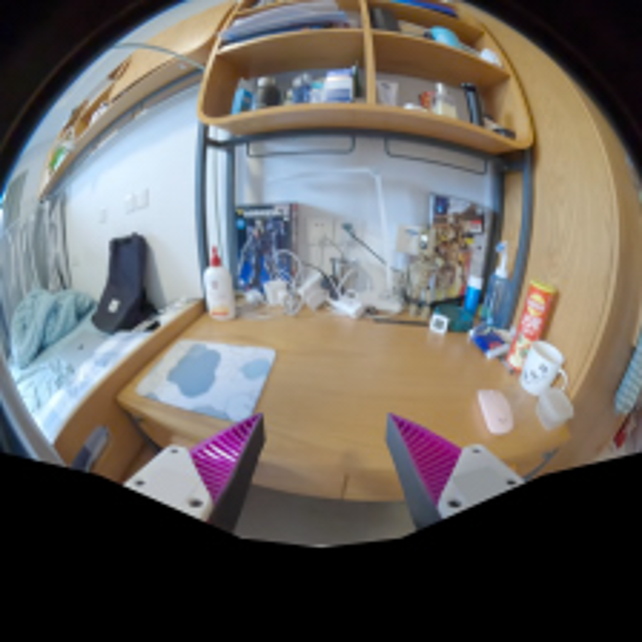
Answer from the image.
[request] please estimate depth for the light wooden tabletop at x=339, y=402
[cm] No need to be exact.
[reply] roughly 41 cm
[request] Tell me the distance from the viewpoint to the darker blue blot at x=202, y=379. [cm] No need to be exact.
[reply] roughly 44 cm
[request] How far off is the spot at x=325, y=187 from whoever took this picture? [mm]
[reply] roughly 722 mm
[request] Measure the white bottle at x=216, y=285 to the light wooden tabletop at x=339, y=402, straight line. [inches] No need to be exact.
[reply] roughly 17 in
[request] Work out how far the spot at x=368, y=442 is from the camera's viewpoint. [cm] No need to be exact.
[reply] roughly 33 cm
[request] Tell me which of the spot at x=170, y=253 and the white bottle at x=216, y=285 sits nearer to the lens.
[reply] the white bottle at x=216, y=285
